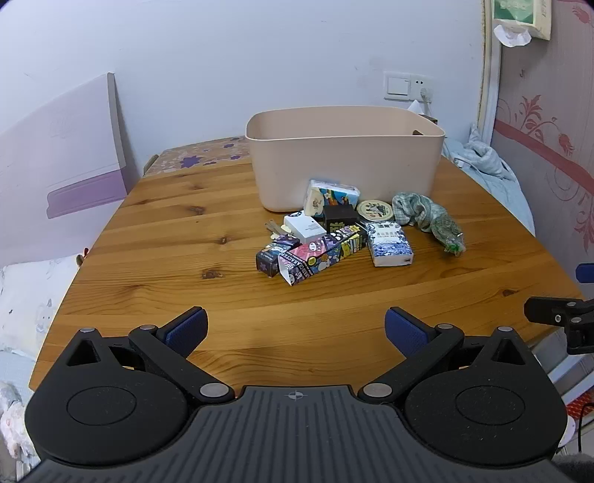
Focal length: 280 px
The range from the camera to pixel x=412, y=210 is 34.2 cm.
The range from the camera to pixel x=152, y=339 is 8.4 cm.
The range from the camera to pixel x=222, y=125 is 73.7 cm.
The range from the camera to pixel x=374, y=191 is 38.4 cm.
